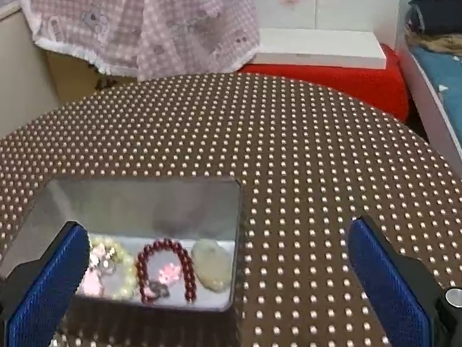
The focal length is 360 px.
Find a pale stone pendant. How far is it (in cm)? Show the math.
Location: (211, 265)
Endpoints: (193, 266), (232, 266)
Apparent size = 232 - 193 = 39 px
Actual size ≈ 2.8 cm
Depth = focal length * actual size / apparent size = 360 * 2.8 / 39 = 25.8 cm
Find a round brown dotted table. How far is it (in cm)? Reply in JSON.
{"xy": [309, 153], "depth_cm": 34.9}
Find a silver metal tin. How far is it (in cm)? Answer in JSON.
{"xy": [128, 205], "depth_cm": 25.3}
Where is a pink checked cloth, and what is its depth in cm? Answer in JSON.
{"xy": [139, 6], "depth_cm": 87.6}
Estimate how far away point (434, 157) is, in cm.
31.8
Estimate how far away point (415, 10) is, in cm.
119.0
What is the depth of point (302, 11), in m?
1.527
